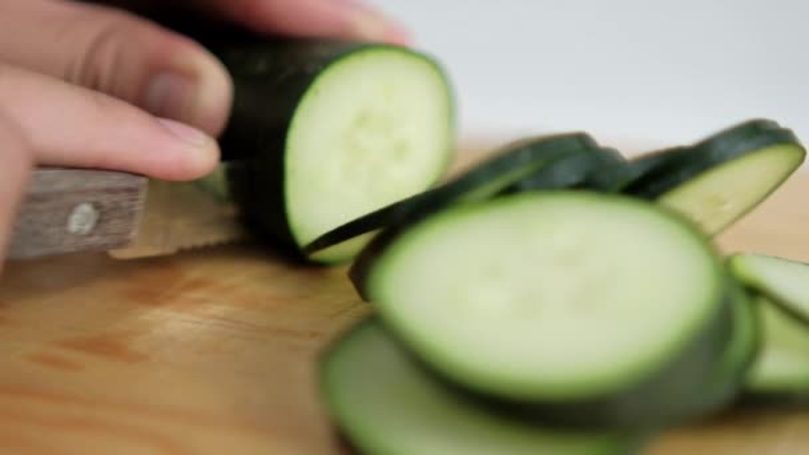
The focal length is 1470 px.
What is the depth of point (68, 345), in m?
0.280
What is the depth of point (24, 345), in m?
0.280
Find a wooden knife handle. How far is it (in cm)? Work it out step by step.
Position in the image: (77, 212)
Endpoints: (13, 229), (145, 193)
Size in the image = √((145 - 13)² + (229 - 193)²) = 137 px
Physical size ≈ 2.7 cm
Depth = focal length · physical size / size in the image = 1470 · 2.7 / 137 = 29.0 cm
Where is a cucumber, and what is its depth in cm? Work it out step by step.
Position in the image: (555, 302)
Endpoints: (350, 273), (728, 329)
Size in the image = √((728 - 350)² + (329 - 273)²) = 382 px
Physical size ≈ 5.9 cm
Depth = focal length · physical size / size in the image = 1470 · 5.9 / 382 = 22.7 cm
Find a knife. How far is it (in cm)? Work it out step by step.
Position in the image: (124, 214)
Endpoints: (15, 220), (238, 212)
Size in the image = √((238 - 15)² + (220 - 212)²) = 223 px
Physical size ≈ 4.5 cm
Depth = focal length · physical size / size in the image = 1470 · 4.5 / 223 = 29.7 cm
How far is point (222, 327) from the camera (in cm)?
29.0
